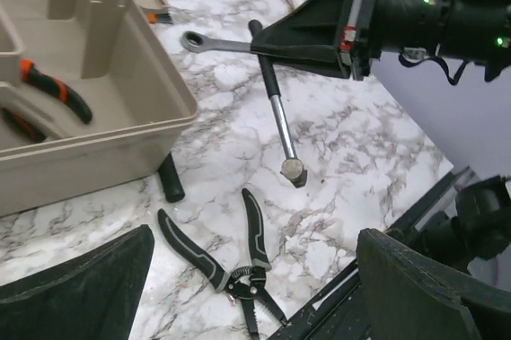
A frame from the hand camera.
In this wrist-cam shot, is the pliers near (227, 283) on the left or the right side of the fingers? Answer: left
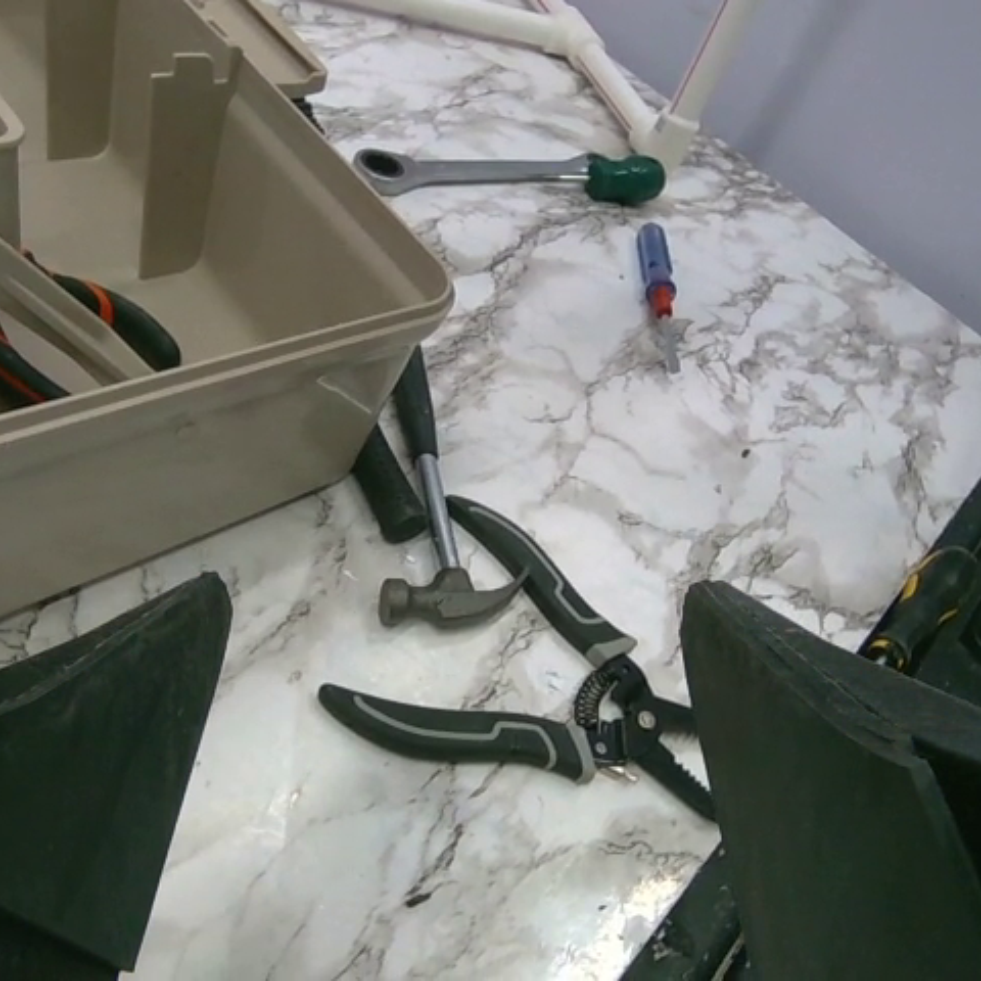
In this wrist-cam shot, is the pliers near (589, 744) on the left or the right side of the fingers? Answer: right
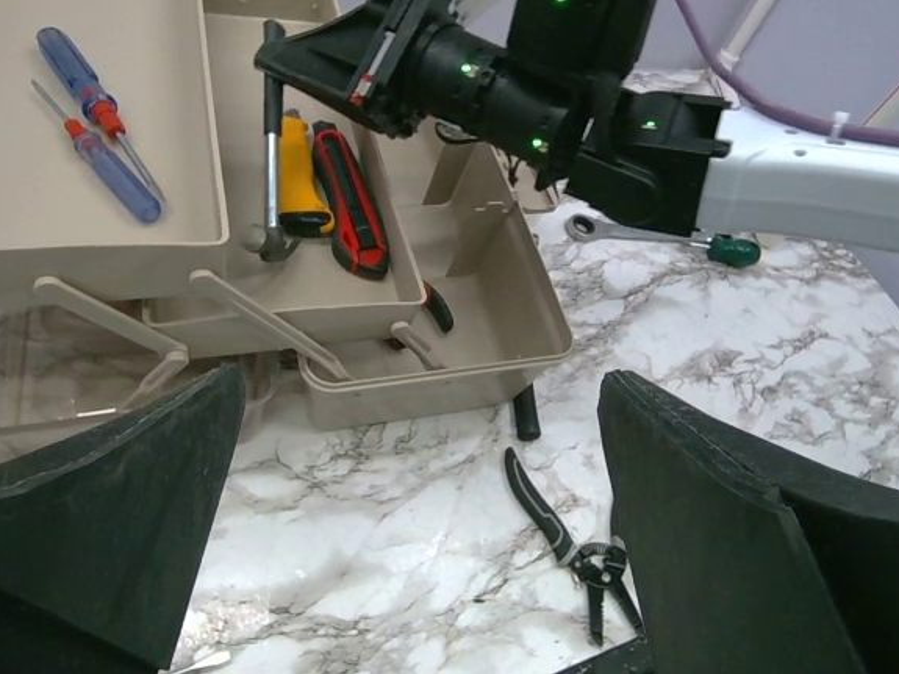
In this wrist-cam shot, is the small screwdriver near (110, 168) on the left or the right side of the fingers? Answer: left
